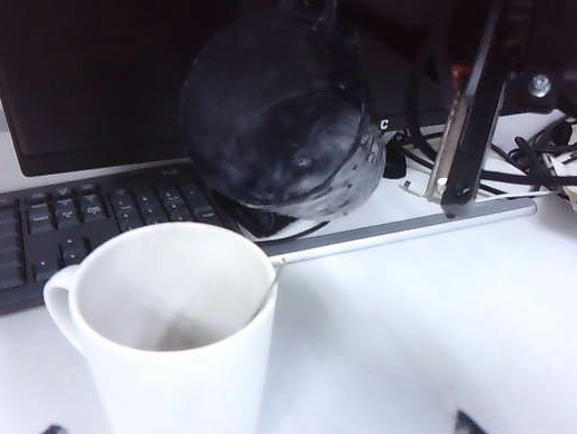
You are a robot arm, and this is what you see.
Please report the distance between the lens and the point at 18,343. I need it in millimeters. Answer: 336mm.
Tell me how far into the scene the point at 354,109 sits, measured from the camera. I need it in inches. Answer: 7.3in from the camera.
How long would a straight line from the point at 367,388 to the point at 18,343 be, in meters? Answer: Close to 0.229m.
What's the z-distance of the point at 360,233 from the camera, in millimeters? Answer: I'd say 447mm.
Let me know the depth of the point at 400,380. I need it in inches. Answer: It's 12.9in away.
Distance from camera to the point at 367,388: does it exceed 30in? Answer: No.
